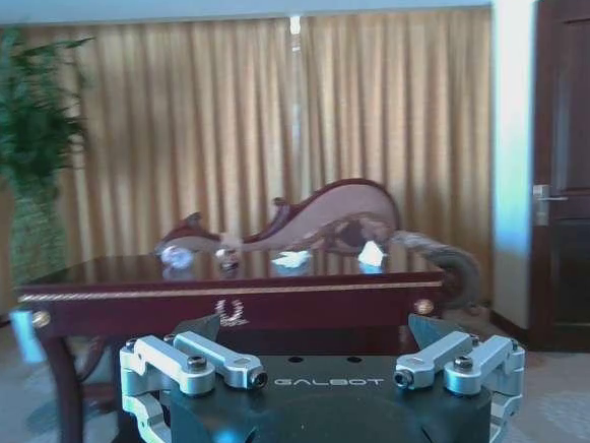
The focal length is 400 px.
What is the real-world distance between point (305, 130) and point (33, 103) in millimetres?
1836

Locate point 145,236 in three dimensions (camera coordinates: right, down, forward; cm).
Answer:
(-122.2, 12.1, 324.9)

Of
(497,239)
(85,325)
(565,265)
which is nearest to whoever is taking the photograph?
(85,325)

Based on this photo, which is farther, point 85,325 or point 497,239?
point 497,239

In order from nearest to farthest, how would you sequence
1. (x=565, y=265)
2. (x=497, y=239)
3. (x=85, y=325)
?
(x=85, y=325)
(x=565, y=265)
(x=497, y=239)

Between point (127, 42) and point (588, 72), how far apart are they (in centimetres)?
310.7

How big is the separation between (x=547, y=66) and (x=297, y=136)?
5.560 ft

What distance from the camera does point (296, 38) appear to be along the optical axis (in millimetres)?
3094

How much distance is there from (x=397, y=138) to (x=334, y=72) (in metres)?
0.722

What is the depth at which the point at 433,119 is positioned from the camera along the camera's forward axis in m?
3.186

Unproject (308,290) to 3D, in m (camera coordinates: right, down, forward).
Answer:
(0.036, 0.186, 1.074)

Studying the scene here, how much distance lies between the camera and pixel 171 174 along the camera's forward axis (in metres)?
3.198

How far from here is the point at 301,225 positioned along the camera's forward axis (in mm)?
2642

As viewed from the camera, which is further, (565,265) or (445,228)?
(445,228)

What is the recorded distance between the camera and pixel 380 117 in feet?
10.426

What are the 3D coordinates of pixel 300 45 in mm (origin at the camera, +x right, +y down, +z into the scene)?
(40, -1370, 3105)

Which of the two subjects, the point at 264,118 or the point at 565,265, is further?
the point at 264,118

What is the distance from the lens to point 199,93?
3.140 metres

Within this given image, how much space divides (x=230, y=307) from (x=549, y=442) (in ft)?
4.626

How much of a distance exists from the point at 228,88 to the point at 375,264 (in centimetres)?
240.9

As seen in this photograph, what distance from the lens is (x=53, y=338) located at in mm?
1129

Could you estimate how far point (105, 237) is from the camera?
3.228 m

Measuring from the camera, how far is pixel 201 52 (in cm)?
311.1
